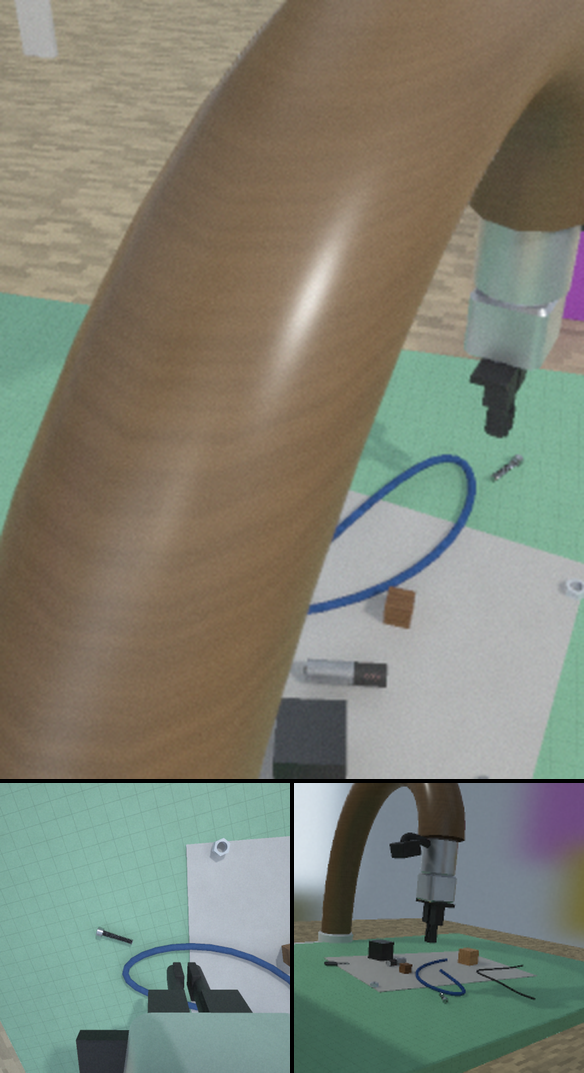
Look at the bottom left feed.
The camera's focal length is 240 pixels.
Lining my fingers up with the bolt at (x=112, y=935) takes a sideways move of 58 mm to the left.
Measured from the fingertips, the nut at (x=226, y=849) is 120 mm away.
